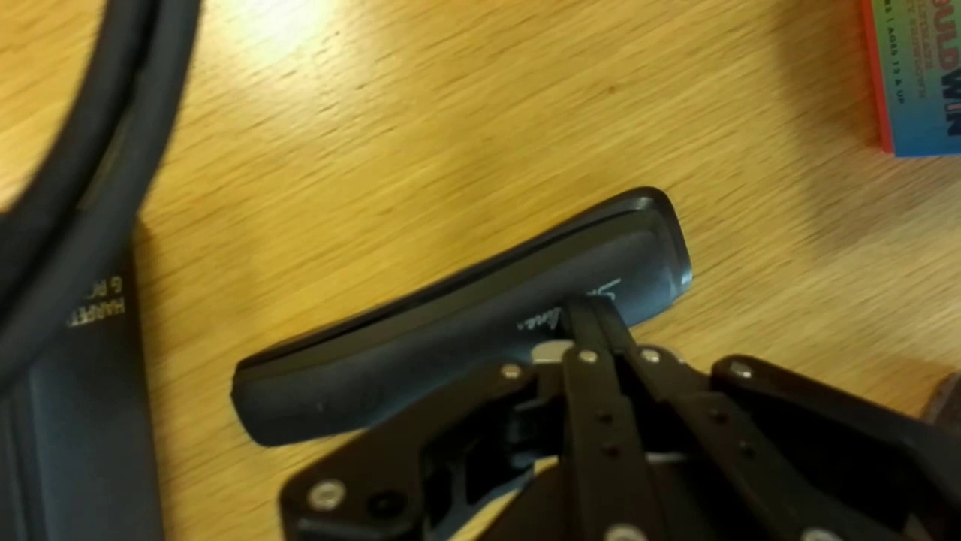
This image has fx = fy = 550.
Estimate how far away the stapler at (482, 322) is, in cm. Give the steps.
True size: about 15.5 cm
Endpoints: (245, 427), (683, 235)
Size in the image = sqrt((683 - 245)^2 + (427 - 235)^2) = 478 px
Distance = focal length * true size / size in the image = 550 * 15.5 / 478 = 17.8 cm
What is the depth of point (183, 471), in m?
0.215
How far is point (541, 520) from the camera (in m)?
0.083
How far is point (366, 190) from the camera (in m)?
0.202
